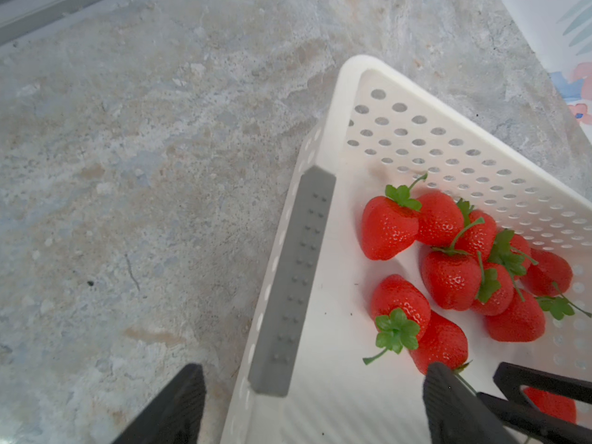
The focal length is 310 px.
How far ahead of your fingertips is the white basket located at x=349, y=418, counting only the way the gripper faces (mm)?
55 millimetres more.

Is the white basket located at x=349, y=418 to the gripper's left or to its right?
Right, no doubt.

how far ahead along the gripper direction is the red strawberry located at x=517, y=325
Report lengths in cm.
11.0 centimetres from the fingertips.

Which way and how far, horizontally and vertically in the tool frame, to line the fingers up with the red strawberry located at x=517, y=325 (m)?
It's 0.156 metres right and 0.103 metres down.

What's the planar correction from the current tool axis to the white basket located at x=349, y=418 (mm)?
Shift 21 millimetres right and 118 millimetres down.

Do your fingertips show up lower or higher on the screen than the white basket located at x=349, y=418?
In the photo, the fingertips appear higher than the white basket located at x=349, y=418.

